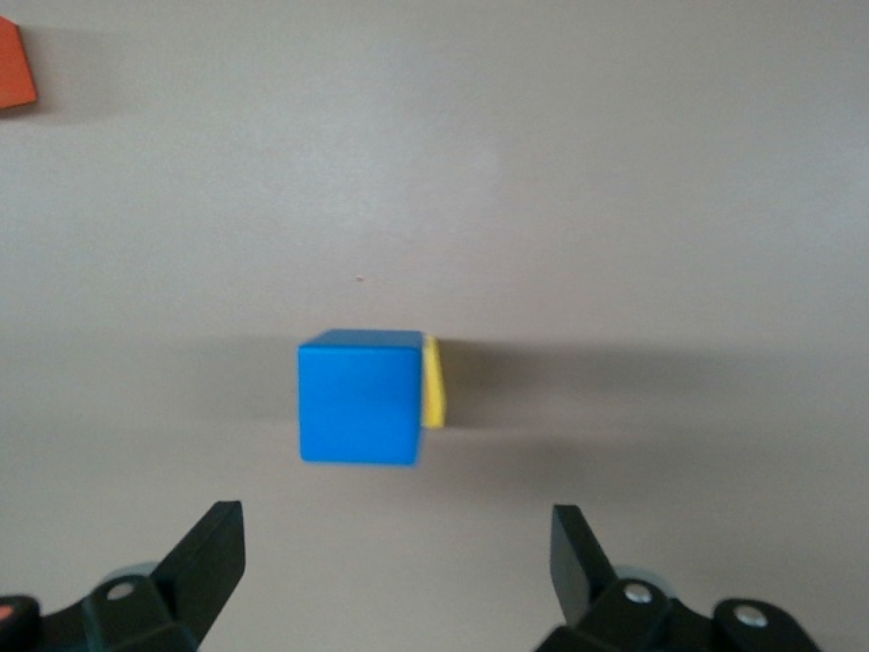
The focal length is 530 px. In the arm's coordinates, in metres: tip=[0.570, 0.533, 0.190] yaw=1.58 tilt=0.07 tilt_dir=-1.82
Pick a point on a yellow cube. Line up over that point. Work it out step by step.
Yellow cube: at (433, 383)
Going straight down, the gripper lands at: (435, 401)
Error right in the image ≈ -0.001 m
Error up in the image ≈ 0.011 m
Image right, in the arm's axes = (cos(yaw), sin(yaw)) = (cos(1.58), sin(1.58)) = (-0.009, 1.000)
Image up, in the arm's axes = (-sin(yaw), cos(yaw)) = (-1.000, -0.009)
Move = error right × image right + error up × image up = -0.001 × (-0.009, 1.000) + 0.011 × (-1.000, -0.009) = (-0.011, -0.001) m
New position = tip + move = (0.570, 0.533) + (-0.011, -0.001) = (0.559, 0.532) m
Distance to move = √((-0.011)² + (-0.001)²) = 0.011 m
Already lined up (within 0.02 m)? 0.011 < 0.02, so yes
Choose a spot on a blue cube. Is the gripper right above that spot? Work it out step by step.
Blue cube: at (360, 397)
Going straight down, the gripper lands at: (435, 401)
Error right in the image ≈ -0.021 m
Error up in the image ≈ 0.029 m
Image right, in the arm's axes = (cos(yaw), sin(yaw)) = (cos(1.58), sin(1.58)) = (-0.009, 1.000)
Image up, in the arm's axes = (-sin(yaw), cos(yaw)) = (-1.000, -0.009)
Move = error right × image right + error up × image up = -0.021 × (-0.009, 1.000) + 0.029 × (-1.000, -0.009) = (-0.029, -0.021) m
New position = tip + move = (0.570, 0.533) + (-0.029, -0.021) = (0.541, 0.512) m
Distance to move = √((-0.029)² + (-0.021)²) = 0.036 m
Lined up (within 0.02 m)? 0.036 ≥ 0.02, so no
